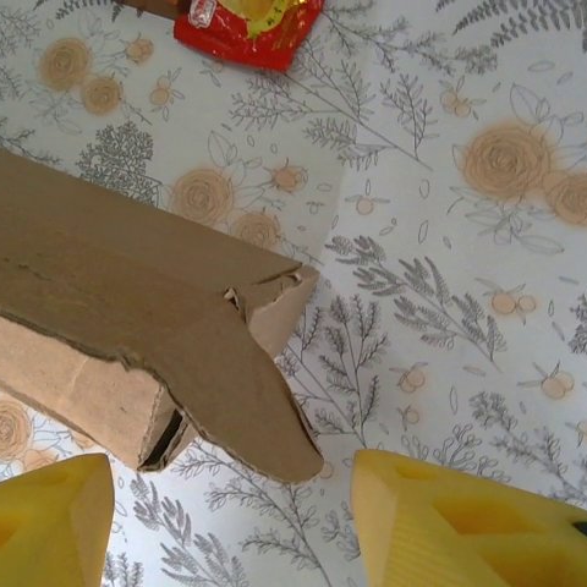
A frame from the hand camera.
How far do the arm's fingertips sit from the red packet at (248, 31)?
Answer:
Around 277 millimetres.
